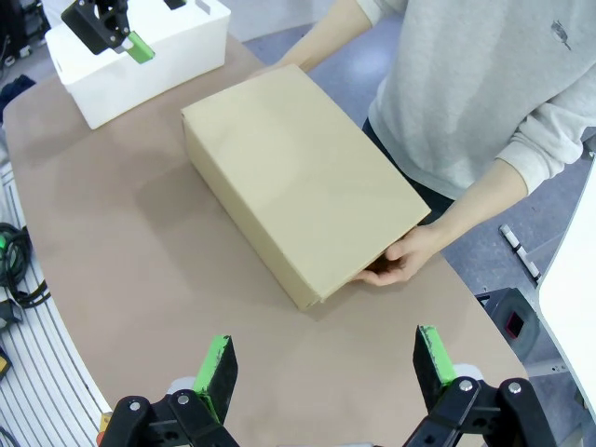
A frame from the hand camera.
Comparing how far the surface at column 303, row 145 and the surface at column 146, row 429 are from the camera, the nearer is the surface at column 146, row 429.
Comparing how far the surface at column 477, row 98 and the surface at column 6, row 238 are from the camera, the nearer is the surface at column 477, row 98.
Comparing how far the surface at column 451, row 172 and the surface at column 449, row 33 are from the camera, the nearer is the surface at column 449, row 33.
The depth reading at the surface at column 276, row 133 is 477 millimetres.
